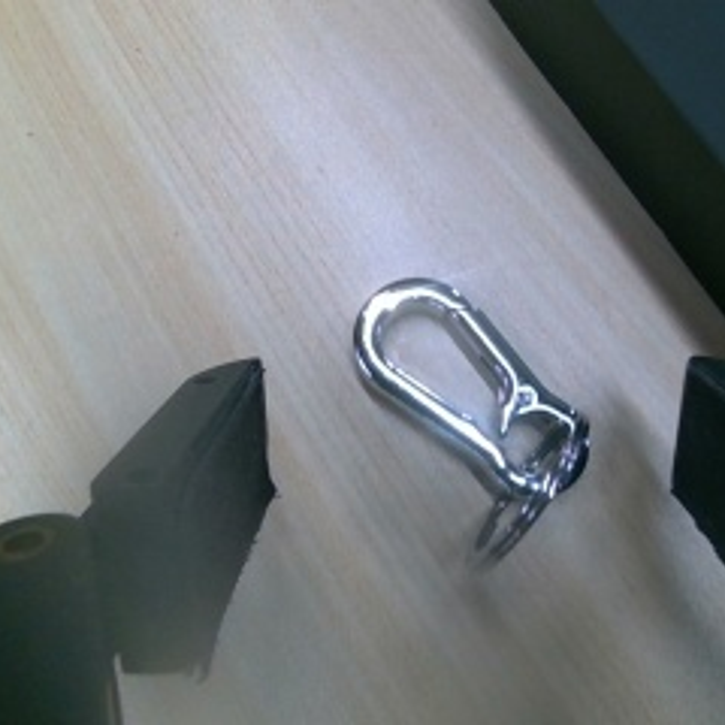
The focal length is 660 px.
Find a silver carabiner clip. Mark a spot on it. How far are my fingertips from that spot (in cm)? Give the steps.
Where the fingertips would meet: at (467, 400), depth ≈ 11.2 cm
Silver carabiner clip: at (527, 478), depth ≈ 11.9 cm
Ahead = object depth - fingertip depth = 11.9 - 11.2 = 0.7 cm
Right of the fingertips ≈ 1.1 cm
Down from the fingertips ≈ 1.5 cm
Straight-line distance = √(ahead² + right² + down²) = √(0.7² + 1.1² + 1.5²) = 2.0 cm
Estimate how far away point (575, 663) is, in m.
0.112
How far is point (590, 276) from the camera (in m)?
0.127
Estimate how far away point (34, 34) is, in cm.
14.2
